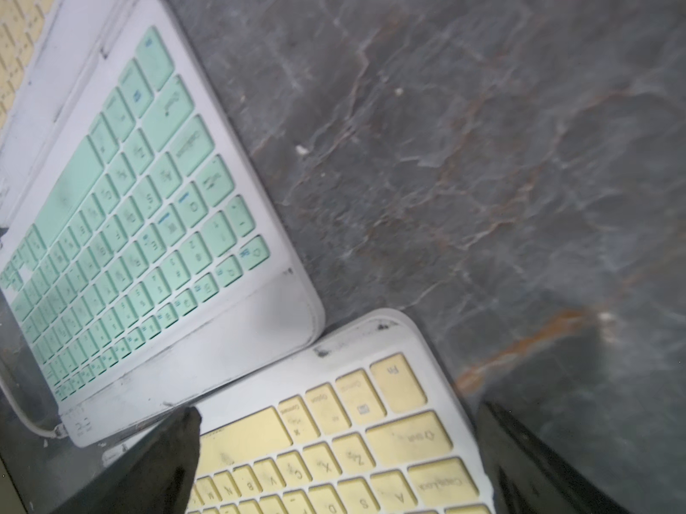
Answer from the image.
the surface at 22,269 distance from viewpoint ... 19.8 cm
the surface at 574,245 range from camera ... 7.8 cm
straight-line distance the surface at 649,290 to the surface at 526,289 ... 2.7 cm
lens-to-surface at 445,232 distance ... 9.0 cm
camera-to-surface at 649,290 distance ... 7.4 cm
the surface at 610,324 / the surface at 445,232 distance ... 4.8 cm
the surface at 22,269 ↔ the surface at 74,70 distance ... 14.6 cm
